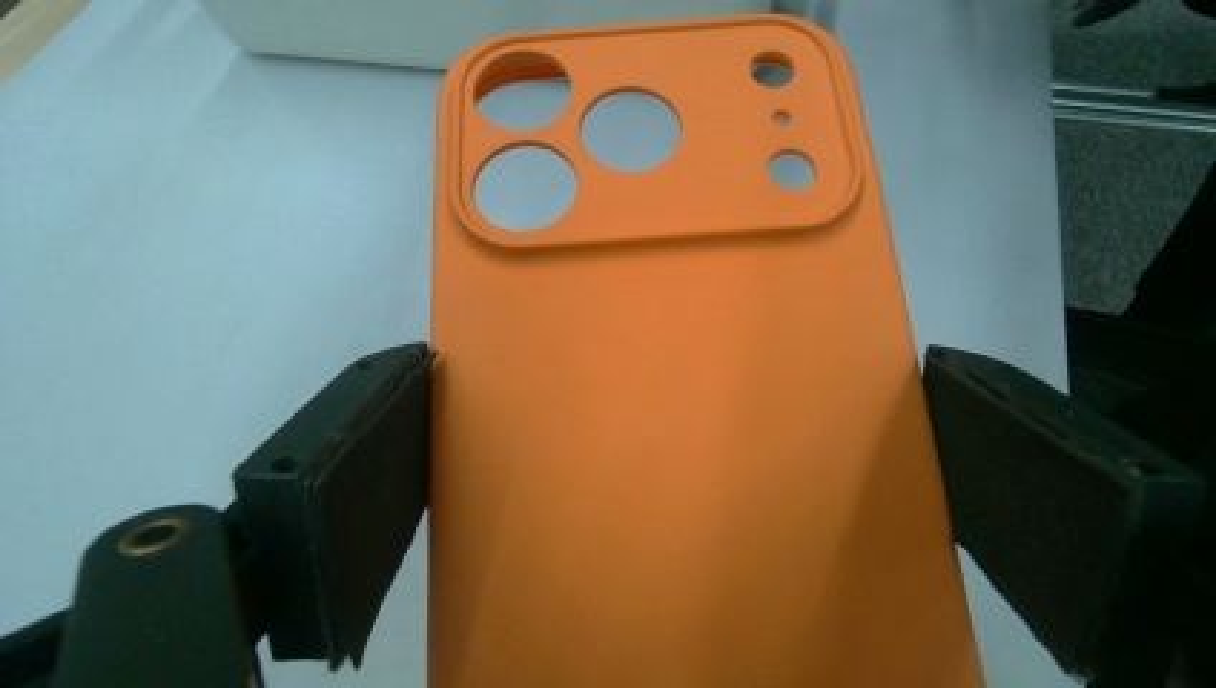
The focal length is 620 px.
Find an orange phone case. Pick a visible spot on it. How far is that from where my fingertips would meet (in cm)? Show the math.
Where the fingertips would meet: pixel (661, 385), depth ~ 11.4 cm
Orange phone case: pixel (689, 523), depth ~ 8.0 cm
Forward = object depth - fingertip depth = 8.0 - 11.4 = -3.4 cm
Right of the fingertips ~ 0.1 cm
Down from the fingertips ~ 1.6 cm
Straight-line distance = sqrt(forward**2 + right**2 + down**2) = sqrt((-3.4)**2 + 0.1**2 + 1.6**2) = 3.8 cm
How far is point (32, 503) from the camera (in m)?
0.21
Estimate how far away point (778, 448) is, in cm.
8.3
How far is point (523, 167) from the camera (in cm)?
25.6
